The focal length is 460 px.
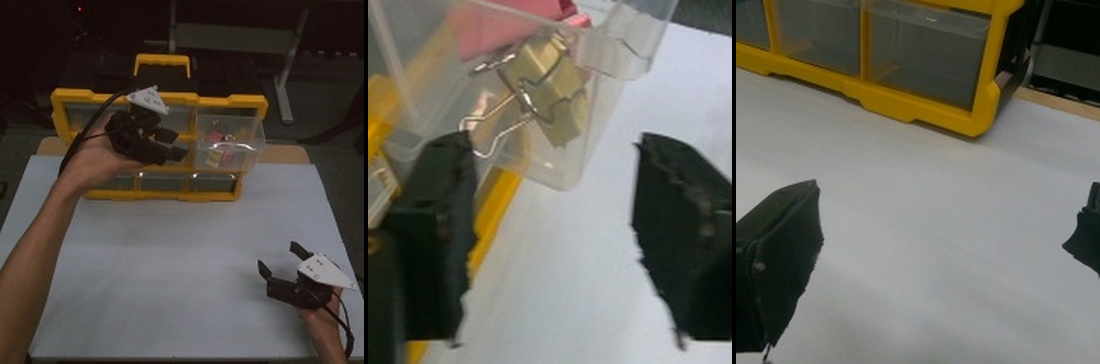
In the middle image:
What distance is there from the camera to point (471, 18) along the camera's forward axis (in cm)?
11.6

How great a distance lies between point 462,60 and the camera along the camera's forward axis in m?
0.13

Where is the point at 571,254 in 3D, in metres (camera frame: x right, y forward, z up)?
(0.017, 0.391, -0.060)

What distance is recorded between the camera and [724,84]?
0.49 metres

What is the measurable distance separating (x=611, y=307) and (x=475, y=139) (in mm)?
243

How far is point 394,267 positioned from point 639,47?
0.07m

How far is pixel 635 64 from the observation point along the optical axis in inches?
4.34

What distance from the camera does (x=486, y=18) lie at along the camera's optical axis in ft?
0.37

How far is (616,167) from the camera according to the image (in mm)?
436

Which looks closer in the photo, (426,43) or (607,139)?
(426,43)

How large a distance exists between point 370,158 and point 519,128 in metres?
0.08

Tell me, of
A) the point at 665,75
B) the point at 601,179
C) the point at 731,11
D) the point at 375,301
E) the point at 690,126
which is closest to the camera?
the point at 375,301

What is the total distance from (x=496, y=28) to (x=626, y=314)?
0.975 feet

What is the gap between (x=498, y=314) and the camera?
36.5cm

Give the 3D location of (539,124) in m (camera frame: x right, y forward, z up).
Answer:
(-0.004, 0.147, 0.018)

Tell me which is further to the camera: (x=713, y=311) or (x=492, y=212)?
(x=492, y=212)

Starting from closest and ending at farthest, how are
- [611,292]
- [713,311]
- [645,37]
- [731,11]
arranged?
1. [713,311]
2. [645,37]
3. [611,292]
4. [731,11]

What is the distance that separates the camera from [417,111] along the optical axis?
167 mm

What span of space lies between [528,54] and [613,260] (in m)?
0.29

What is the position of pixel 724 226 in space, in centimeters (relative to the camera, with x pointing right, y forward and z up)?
(2.7, 7.5, -0.7)

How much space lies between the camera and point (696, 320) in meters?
0.08

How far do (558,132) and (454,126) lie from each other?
4.3 cm

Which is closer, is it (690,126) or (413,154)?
(413,154)
